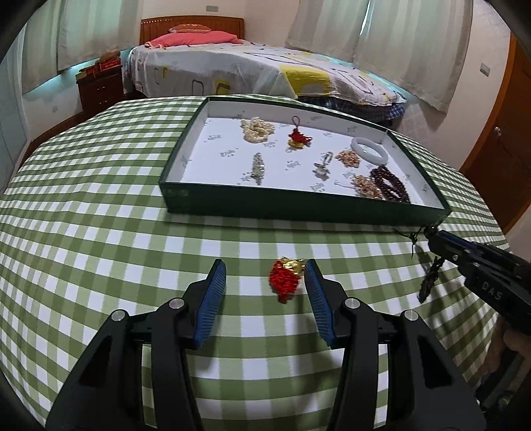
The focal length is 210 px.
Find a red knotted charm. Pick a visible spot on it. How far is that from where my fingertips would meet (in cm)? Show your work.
Where the fingertips would meet: pixel (265, 267), depth ≈ 13.1 cm
Red knotted charm: pixel (284, 277), depth ≈ 13.0 cm
Ahead = object depth - fingertip depth = 13.0 - 13.1 = -0.1 cm
Right of the fingertips ≈ 1.3 cm
Down from the fingertips ≈ 0.7 cm
Total distance = √(ahead² + right² + down²) = √((-0.1)² + 1.3² + 0.7²) = 1.5 cm
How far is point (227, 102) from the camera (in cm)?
27.7
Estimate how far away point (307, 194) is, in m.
0.149
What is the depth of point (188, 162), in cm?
20.5
